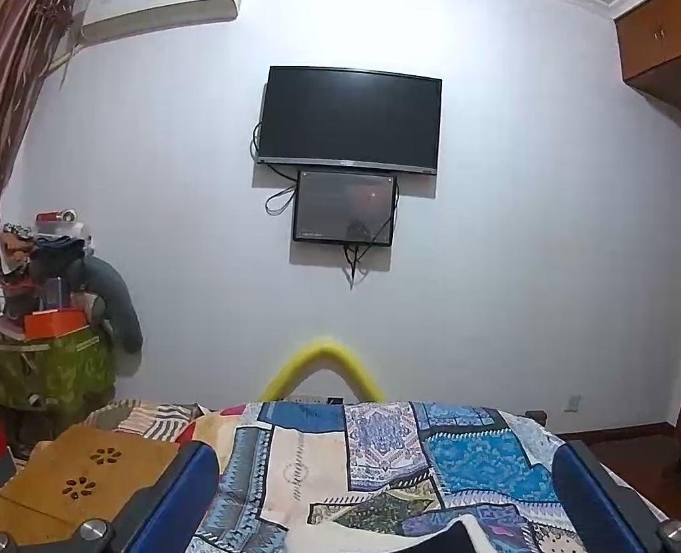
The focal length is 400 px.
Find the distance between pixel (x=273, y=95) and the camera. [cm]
155 cm

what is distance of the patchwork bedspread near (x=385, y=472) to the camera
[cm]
74 cm

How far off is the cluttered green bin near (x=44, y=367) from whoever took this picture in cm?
121 cm

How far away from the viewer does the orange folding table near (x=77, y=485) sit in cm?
61 cm

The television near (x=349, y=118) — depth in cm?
157 cm

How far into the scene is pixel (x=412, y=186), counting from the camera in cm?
166 cm

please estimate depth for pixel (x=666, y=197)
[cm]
169 cm

